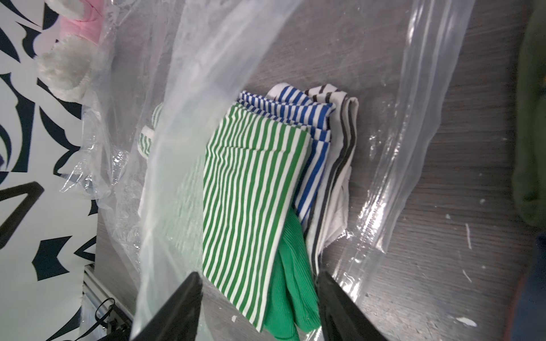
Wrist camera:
How far is the point at [490, 323] from where the picture was taken in centimetres? Tell me briefly. 13.0 cm.
How distant is the point at [373, 236] from the point at [490, 323] in centimetres? Tell me briefly. ~8.2 cm
When you look at this photo, can you tell me which of the two, the point at [239, 204] or the point at [291, 218], is positioned farther away from the camera that took it? Tell me briefly. The point at [239, 204] is deeper.
How far off is the point at [260, 177] from whoever took this picture in centimetres? Tell me briefly. 17.7 cm, roughly.
Does the point at [64, 171] appear deeper in the image than the point at [373, 236]? (Y/N) Y.
Camera distance of the point at [286, 60] in centimetres? Tell me briefly. Its depth is about 22.1 cm.
I want to know how far the point at [286, 60] is from the point at [291, 218]. I need it in centimetres. Tell me briefly. roughly 16.8 cm
Using depth, how far is the point at [260, 177] from the point at [64, 171] in centimetres? Tell me briefly. approx 64.8 cm
